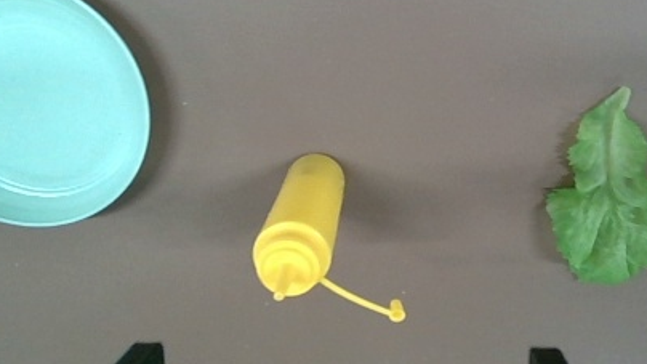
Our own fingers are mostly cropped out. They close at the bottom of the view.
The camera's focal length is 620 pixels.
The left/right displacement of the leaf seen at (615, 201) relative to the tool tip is 20 centimetres to the right.
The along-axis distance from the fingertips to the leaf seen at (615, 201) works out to 34 centimetres.
